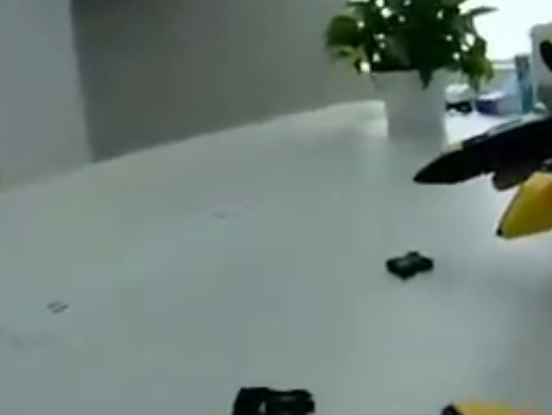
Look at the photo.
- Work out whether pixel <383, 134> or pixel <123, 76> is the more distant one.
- pixel <123, 76>
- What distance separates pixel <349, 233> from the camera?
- 386mm
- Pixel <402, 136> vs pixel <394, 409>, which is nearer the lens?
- pixel <394, 409>
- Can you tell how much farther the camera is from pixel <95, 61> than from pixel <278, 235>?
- 2884mm
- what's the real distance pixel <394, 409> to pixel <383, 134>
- 811mm
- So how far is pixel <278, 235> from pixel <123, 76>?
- 3166mm
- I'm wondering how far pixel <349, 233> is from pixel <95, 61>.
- 3452mm
